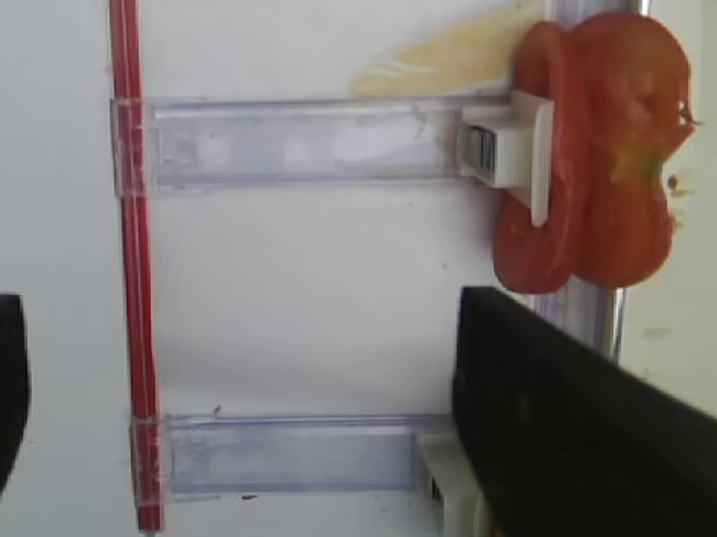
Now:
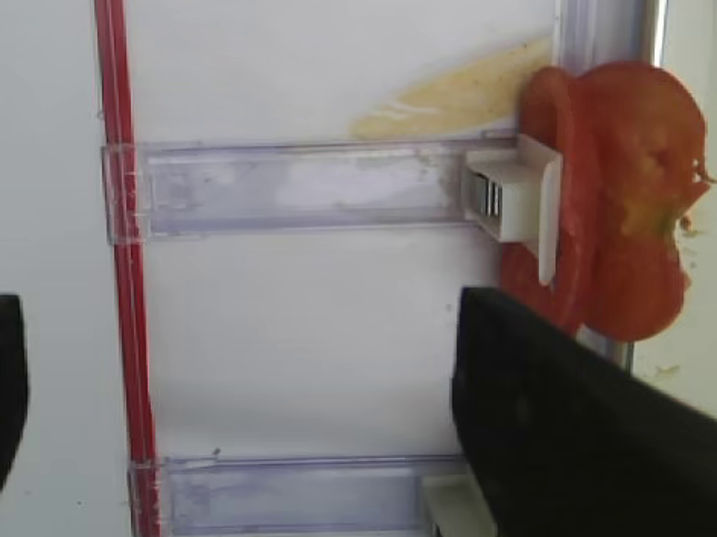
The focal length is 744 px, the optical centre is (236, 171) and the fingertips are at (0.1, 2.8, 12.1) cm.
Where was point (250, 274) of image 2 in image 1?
[252, 229]
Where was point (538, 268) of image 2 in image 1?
[531, 214]
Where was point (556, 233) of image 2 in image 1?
[548, 179]
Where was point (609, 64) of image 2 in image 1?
[599, 15]
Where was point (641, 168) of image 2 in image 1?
[629, 114]
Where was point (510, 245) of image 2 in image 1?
[504, 200]
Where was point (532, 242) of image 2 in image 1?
[525, 190]
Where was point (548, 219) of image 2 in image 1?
[540, 166]
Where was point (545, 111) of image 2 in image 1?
[538, 65]
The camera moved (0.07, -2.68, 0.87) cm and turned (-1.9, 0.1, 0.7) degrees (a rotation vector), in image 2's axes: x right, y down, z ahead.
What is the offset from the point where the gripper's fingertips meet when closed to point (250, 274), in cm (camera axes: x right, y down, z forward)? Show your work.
In image 1: (252, 229)
Lens distortion: small
With the camera's turn undone = (252, 229) rotated by (1.9, -0.1, -0.7) degrees = (251, 204)
Shift in y = 204 − 274 = -70 px
Pixels from centre = 204 − 171 = 33 px
Depth = (focal length × move down − pixels from centre × move ahead) ÷ shift = (744 × (-2.68) − 33 × 0.87) ÷ (-70) = (-1993.92 − 28.71) ÷ (-70) = -2022.63 ÷ (-70) = 28.9 cm
Right of the camera = (x − centre x) × depth ÷ focal length = (250 − 236) × 28.9 ÷ 744 = 0.5 cm
Down from the camera = (y − centre y) × depth ÷ focal length = (274 − 171) × 28.9 ÷ 744 = 4.0 cm
From the fingertips = (right, down, depth) − fingertips = (0.5, 4.0, 28.9) − (0.1, 2.8, 12.1) = (0.4, 1.2, 16.8) cm
Between the fingers? no
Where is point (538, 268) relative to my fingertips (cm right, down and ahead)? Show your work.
In image 1: (531, 214)
Lens distortion: small
With the camera's turn undone = (531, 214) rotated by (1.9, -0.1, -0.7) degrees = (529, 186)
Shift in y = 186 − 268 = -82 px
Pixels from centre = 186 − 171 = 15 px
Depth = (focal length × move down − pixels from centre × move ahead) ÷ shift = (744 × (-2.68) − 15 × 0.87) ÷ (-82) = (-1993.92 − 13.05) ÷ (-82) = -2006.97 ÷ (-82) = 24.5 cm
Right of the camera = (x − centre x) × depth ÷ focal length = (538 − 236) × 24.5 ÷ 744 = 9.9 cm
Down from the camera = (y − centre y) × depth ÷ focal length = (268 − 171) × 24.5 ÷ 744 = 3.2 cm
From the fingertips = (right, down, depth) − fingertips = (9.9, 3.2, 24.5) − (0.1, 2.8, 12.1) = (9.8, 0.4, 12.4) cm
Between the fingers? no
